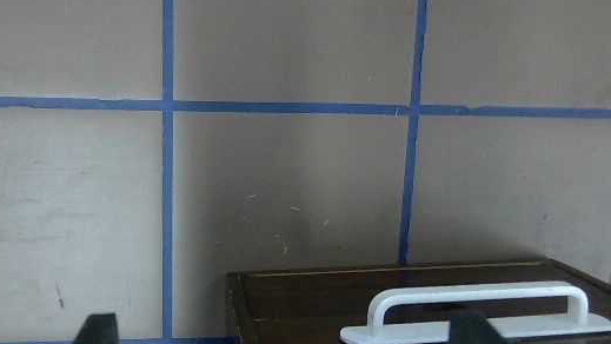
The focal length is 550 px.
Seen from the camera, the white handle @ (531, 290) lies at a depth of 41 cm.
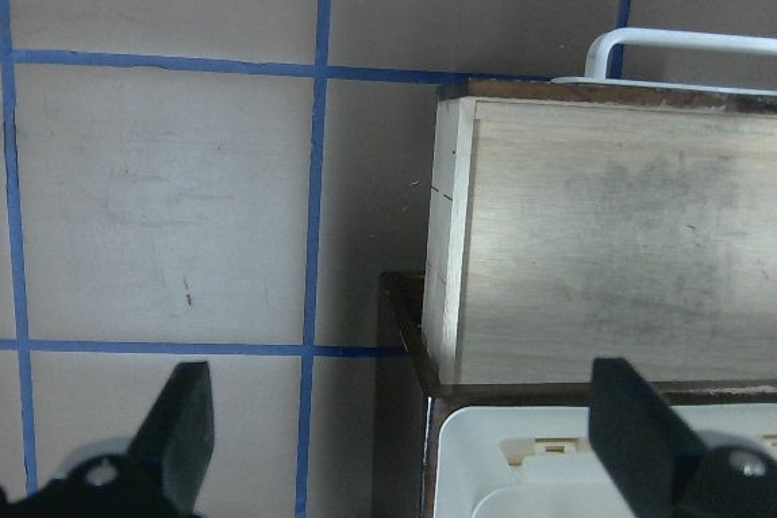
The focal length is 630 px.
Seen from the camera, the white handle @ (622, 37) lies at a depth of 36 cm.
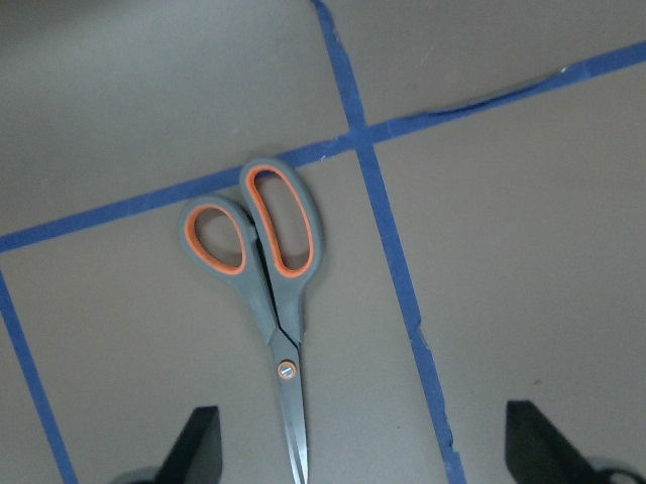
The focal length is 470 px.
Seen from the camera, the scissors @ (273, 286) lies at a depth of 26 cm.
